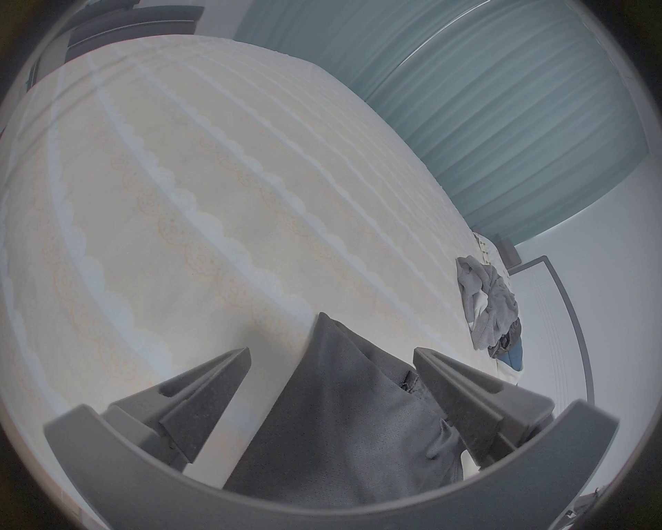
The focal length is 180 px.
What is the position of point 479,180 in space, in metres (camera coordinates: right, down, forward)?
(1.119, -0.638, 1.011)

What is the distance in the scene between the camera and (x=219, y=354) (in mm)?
84

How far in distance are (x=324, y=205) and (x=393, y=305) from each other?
13.1 cm

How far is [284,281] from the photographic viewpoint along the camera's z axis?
127 mm

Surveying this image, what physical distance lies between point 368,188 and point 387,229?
7.3 centimetres

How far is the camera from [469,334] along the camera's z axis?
310 mm

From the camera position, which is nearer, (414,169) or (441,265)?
(441,265)

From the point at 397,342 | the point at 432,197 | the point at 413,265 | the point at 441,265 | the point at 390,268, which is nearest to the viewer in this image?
the point at 397,342

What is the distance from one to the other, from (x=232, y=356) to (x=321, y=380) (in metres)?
0.057

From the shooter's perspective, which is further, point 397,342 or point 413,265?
point 413,265

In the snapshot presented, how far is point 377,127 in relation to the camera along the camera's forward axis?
0.559 meters

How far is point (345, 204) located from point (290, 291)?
0.131 meters

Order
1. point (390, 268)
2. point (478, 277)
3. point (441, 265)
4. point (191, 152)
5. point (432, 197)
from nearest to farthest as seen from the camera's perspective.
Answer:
point (191, 152)
point (390, 268)
point (441, 265)
point (478, 277)
point (432, 197)

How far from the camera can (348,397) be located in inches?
4.15

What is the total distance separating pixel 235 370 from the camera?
0.241ft

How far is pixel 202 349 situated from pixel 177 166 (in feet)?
0.453

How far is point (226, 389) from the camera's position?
0.063m

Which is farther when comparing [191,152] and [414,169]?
[414,169]

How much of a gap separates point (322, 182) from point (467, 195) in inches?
59.03

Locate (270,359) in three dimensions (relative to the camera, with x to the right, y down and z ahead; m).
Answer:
(-0.036, 0.058, 0.100)

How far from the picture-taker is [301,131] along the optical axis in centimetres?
22.3

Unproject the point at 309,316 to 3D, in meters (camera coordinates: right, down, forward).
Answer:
(-0.015, 0.037, 0.127)

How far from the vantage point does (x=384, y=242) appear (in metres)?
0.227
